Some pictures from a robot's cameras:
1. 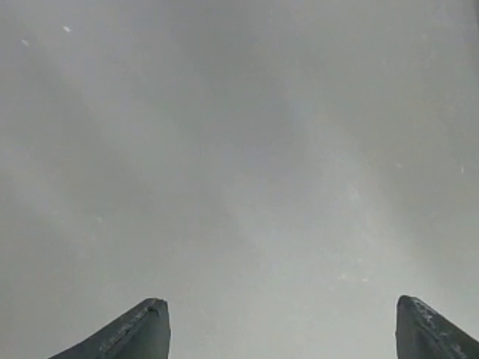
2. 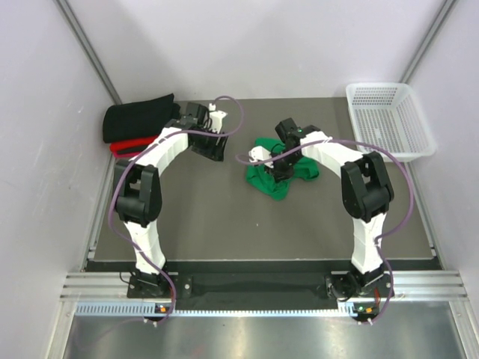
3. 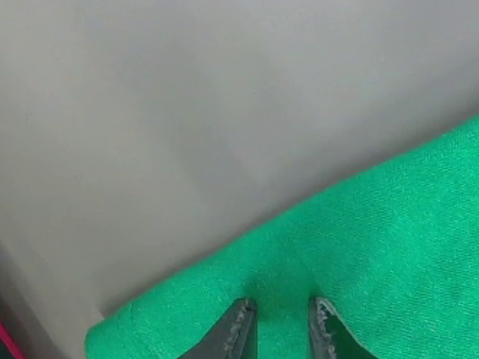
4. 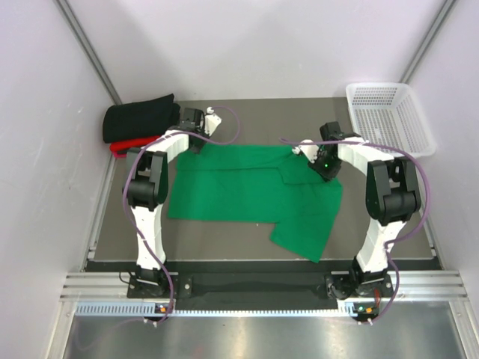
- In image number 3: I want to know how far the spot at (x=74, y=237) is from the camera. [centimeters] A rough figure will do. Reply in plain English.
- The camera sees the spot at (x=74, y=237) at a depth of 18 cm.
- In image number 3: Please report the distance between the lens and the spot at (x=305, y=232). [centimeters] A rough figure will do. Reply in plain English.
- The camera depth at the spot at (x=305, y=232) is 14 cm.
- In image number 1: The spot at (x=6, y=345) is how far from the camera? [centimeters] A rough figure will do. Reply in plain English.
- Looking through the camera, the spot at (x=6, y=345) is about 22 cm away.
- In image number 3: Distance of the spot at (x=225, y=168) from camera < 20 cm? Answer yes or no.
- yes
